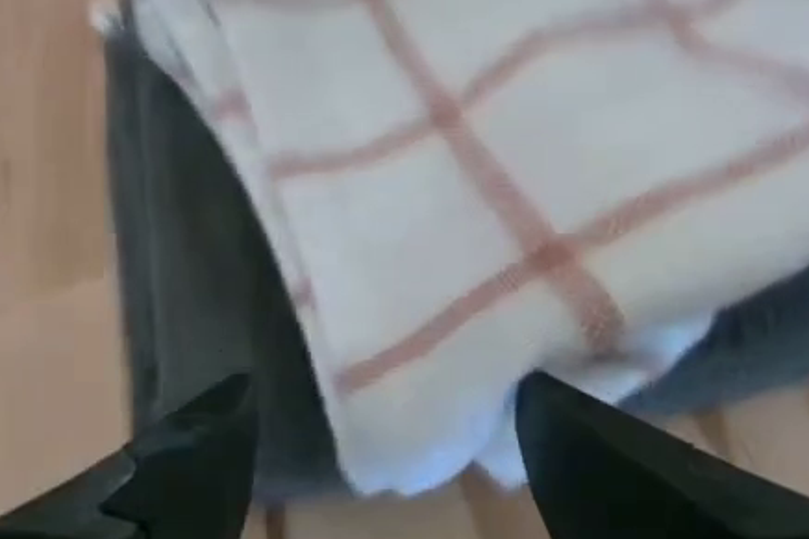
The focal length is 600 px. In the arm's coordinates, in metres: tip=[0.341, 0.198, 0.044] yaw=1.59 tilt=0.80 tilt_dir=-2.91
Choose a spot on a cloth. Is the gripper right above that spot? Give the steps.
Cloth: pixel (676, 167)
Where the gripper would land: (411, 431)
Offset right in the picture ~ 0.068 m
Offset up in the picture ~ 0.065 m
Picture right, in the arm's axes = (cos(yaw), sin(yaw)) = (cos(1.59), sin(1.59)) = (-0.019, 1.000)
Picture up, in the arm's axes = (-sin(yaw), cos(yaw)) = (-1.000, -0.019)
Move = offset right * picture right + offset up * picture up = 0.068 * (-0.019, 1.000) + 0.065 * (-1.000, -0.019) = (-0.066, 0.067) m
Target = tip + move = (0.341, 0.198) + (-0.066, 0.067) = (0.275, 0.265) m
Distance to move = sqrt((-0.066)**2 + 0.067**2) = 0.094 m
Lined up (within 0.02 m)? 0.094 >= 0.02, so no
